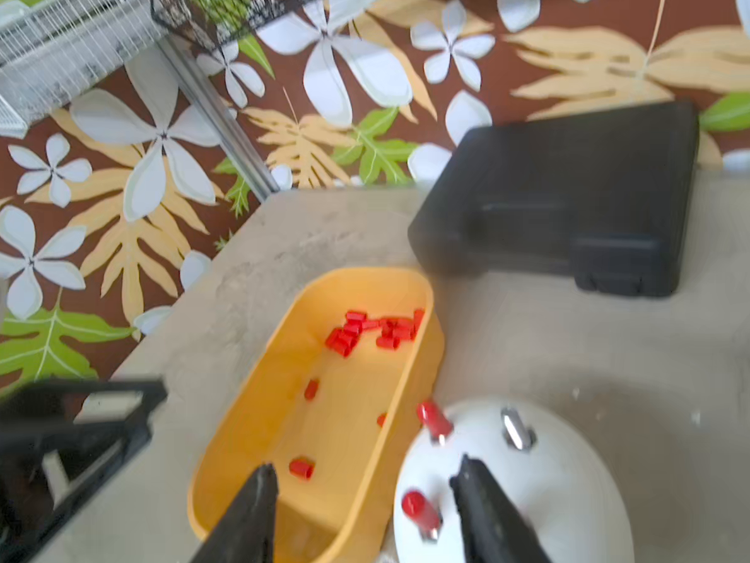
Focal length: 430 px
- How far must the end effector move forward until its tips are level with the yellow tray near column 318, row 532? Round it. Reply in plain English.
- Counting only the direction the gripper points, the yellow tray near column 318, row 532 is ahead of the jaw tips by 0.14 m.
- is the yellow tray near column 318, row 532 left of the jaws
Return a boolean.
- True
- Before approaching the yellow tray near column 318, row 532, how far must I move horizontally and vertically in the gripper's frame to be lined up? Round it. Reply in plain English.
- To center the yellow tray near column 318, row 532 on the tool axis, the gripper moves 0.04 m left and 0.25 m down.
